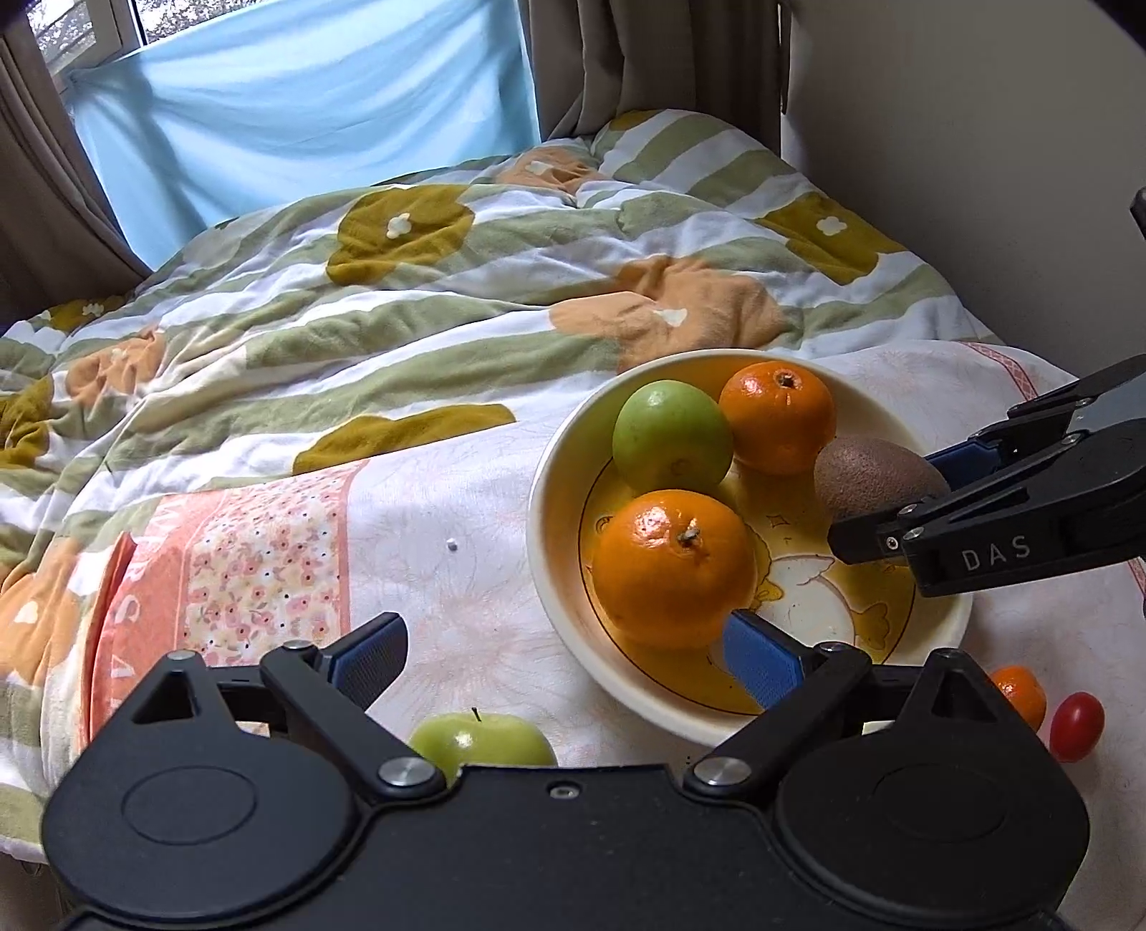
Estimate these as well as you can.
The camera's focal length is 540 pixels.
After mirroring the image horizontally, which of the two has the larger x coordinate, the brown fuzzy stickered kiwi or the orange seen at (674, 563)? Format: JSON

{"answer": "the orange"}

Which vertical edge of the frame is the closest one to the bowl seen at (821, 599), right or left? Format: JSON

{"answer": "right"}

Which direction, right or left from the camera's perspective, does the orange seen at (674, 563) travel if someone pushes it directly toward the brown fuzzy stickered kiwi? Format: JSON

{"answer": "right"}

